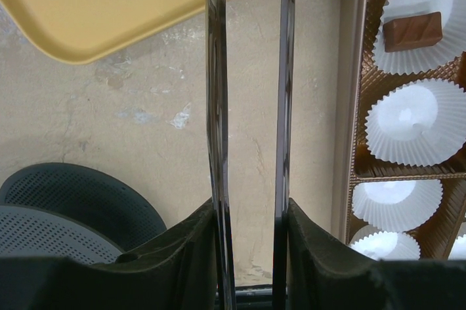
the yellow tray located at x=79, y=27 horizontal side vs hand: Left
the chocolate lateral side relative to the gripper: Right
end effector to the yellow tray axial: 5.0 inches
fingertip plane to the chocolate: 4.3 inches
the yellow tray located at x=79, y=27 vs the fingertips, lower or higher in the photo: Higher
